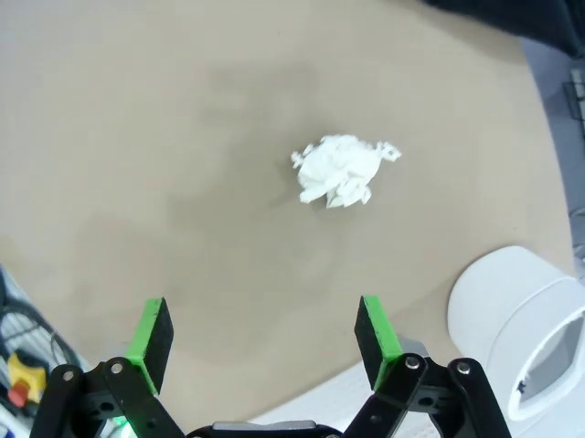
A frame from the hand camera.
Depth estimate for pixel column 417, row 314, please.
about 0.34 meters
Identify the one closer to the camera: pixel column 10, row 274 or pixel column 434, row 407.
pixel column 434, row 407
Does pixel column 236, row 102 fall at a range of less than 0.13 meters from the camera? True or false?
false
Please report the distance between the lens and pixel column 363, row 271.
about 0.31 meters
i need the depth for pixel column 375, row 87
about 0.26 meters
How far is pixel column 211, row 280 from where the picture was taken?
about 0.30 meters
